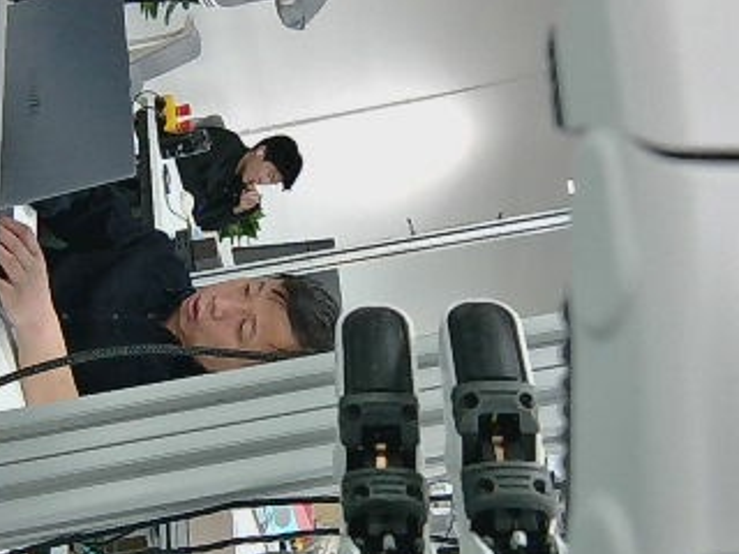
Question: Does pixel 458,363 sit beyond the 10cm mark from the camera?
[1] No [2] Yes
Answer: [2] Yes

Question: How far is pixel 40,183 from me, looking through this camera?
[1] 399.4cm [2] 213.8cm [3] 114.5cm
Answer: [3] 114.5cm

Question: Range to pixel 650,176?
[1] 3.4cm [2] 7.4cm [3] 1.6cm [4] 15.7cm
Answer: [2] 7.4cm

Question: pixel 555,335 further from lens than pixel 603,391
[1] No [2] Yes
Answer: [2] Yes

